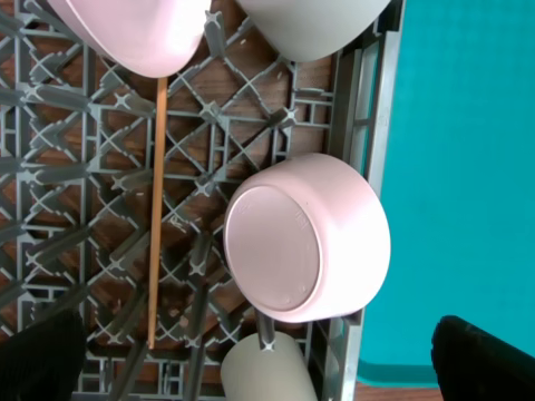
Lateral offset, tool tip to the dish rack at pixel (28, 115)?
186 millimetres to the left, approximately.
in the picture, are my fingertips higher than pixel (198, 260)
No.
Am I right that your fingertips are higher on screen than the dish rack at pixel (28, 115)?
No.
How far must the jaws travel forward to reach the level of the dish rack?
Roughly 218 millimetres ahead of the tips.
